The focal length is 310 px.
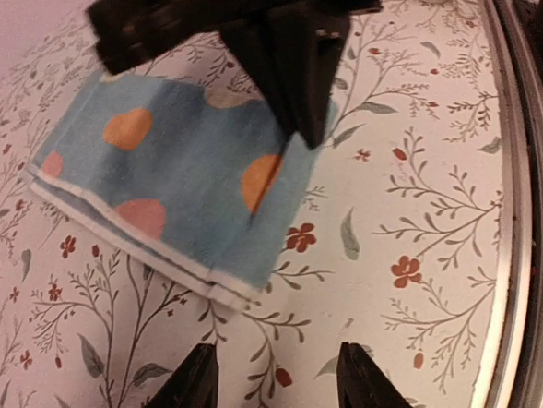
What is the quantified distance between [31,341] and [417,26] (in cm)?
43.9

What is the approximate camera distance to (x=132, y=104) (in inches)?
9.82

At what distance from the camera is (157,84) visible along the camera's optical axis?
257mm

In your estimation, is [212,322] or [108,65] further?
[212,322]

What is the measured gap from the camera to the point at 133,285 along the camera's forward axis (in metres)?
0.178

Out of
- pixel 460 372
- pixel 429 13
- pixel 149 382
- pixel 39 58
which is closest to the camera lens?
pixel 460 372

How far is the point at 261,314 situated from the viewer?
160mm

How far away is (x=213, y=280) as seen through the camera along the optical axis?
0.556ft

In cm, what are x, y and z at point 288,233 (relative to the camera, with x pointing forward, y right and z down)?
(18.0, 1.0, 1.7)

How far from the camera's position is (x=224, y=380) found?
14.6 cm

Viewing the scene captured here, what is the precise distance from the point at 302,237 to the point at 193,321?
0.257 feet

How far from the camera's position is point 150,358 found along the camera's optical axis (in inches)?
6.10

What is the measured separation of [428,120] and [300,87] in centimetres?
11.8

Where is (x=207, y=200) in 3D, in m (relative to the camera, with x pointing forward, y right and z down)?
(0.195, -0.040, -0.002)

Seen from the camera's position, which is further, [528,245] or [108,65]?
[528,245]

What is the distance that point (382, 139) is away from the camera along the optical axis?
202 mm

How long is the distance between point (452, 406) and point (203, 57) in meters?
0.332

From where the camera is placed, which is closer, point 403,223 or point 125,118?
point 403,223

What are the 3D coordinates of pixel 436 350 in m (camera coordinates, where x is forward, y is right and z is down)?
(0.136, 0.085, 0.077)

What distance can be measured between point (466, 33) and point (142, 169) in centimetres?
33.9

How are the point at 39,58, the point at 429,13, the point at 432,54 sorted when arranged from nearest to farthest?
1. the point at 432,54
2. the point at 429,13
3. the point at 39,58

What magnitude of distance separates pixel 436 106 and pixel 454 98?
2.3 cm

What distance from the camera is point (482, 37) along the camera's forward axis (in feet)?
0.820
